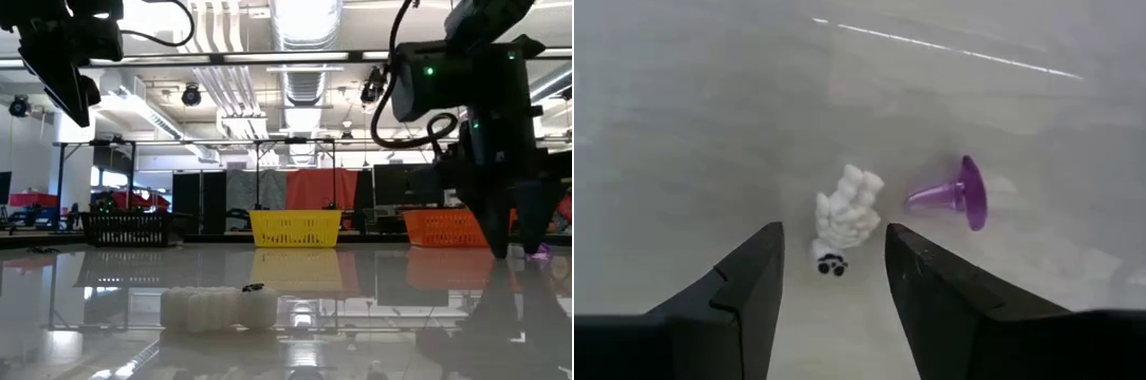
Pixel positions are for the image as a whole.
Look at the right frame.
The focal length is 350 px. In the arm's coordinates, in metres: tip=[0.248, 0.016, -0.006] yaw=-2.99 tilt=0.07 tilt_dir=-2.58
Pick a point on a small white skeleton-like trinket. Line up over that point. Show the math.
Small white skeleton-like trinket: at (844, 214)
Where the gripper would land: (843, 243)
Gap right in the image: about -0.001 m
Gap up in the image: about 0.012 m
Image right, in the arm's axes = (cos(yaw), sin(yaw)) = (cos(-2.99), sin(-2.99)) = (-0.989, -0.151)
Image up, in the arm's axes = (-sin(yaw), cos(yaw)) = (0.151, -0.989)
Move = gap right * image right + gap up * image up = -0.001 * (-0.989, -0.151) + 0.012 * (0.151, -0.989) = (0.003, -0.012) m
New position = tip + move = (0.248, 0.016) + (0.003, -0.012) = (0.251, 0.004) m
Distance to move = sqrt(0.003^2 + (-0.012)^2) = 0.012 m
Lined up before moving (within 0.02 m)? 0.012 < 0.02, so yes
